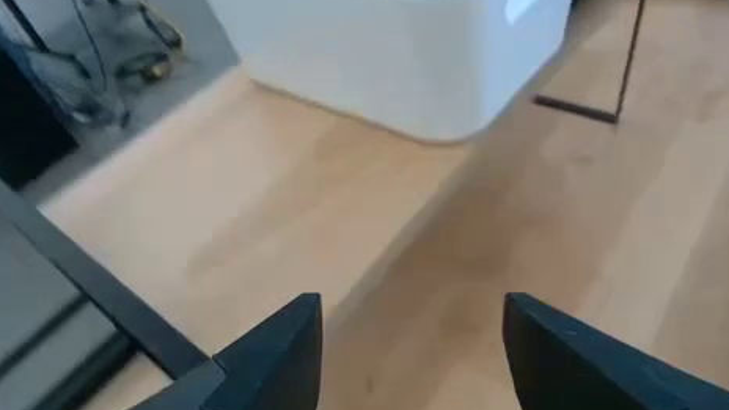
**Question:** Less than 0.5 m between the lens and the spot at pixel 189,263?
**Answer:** Yep.

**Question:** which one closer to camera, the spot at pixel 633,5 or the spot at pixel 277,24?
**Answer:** spot at pixel 277,24

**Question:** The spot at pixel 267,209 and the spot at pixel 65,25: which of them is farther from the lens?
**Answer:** spot at pixel 65,25

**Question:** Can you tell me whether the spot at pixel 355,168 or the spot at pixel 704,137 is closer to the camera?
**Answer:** spot at pixel 355,168

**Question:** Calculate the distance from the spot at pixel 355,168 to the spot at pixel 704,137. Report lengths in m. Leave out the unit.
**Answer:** 0.344

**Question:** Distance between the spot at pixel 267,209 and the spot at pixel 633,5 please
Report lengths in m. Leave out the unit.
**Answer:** 0.558

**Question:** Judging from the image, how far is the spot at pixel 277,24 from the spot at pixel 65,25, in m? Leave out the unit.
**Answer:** 3.673

